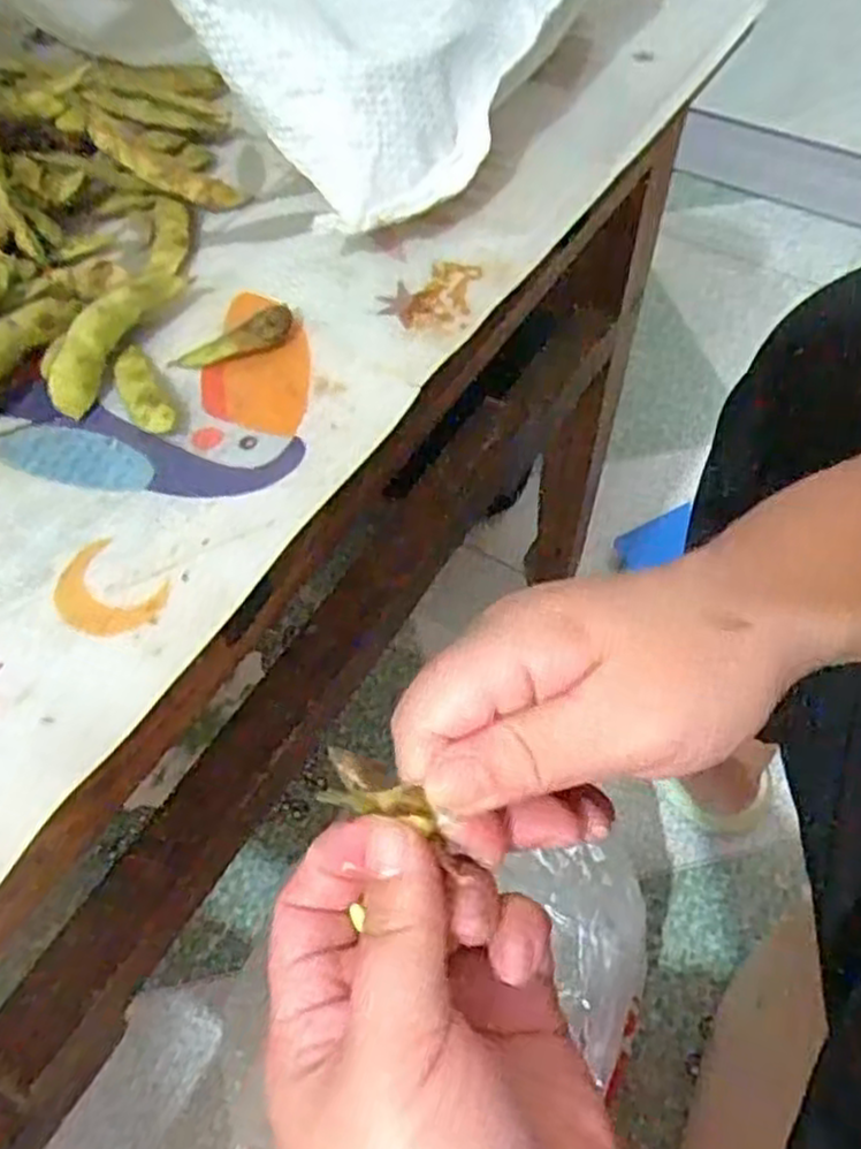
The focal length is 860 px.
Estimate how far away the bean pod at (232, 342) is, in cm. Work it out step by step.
Opposite edges: (171, 365), (288, 307)
Real size ≈ 4.1 cm
Size in the image = √((288 - 171)² + (365 - 307)²) = 131 px
Distance from the camera = focal length × real size / size in the image = 860 × 4.1 / 131 = 26.9 cm
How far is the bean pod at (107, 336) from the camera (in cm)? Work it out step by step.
Opposite edges: (162, 274), (57, 411)
Real size ≈ 5.4 cm
Size in the image = √((162 - 57)² + (411 - 274)²) = 173 px
Distance from the camera = focal length × real size / size in the image = 860 × 5.4 / 173 = 26.8 cm
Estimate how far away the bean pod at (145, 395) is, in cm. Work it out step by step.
Opposite edges: (122, 349), (165, 435)
Real size ≈ 2.9 cm
Size in the image = √((165 - 122)² + (435 - 349)²) = 96 px
Distance from the camera = focal length × real size / size in the image = 860 × 2.9 / 96 = 26.0 cm
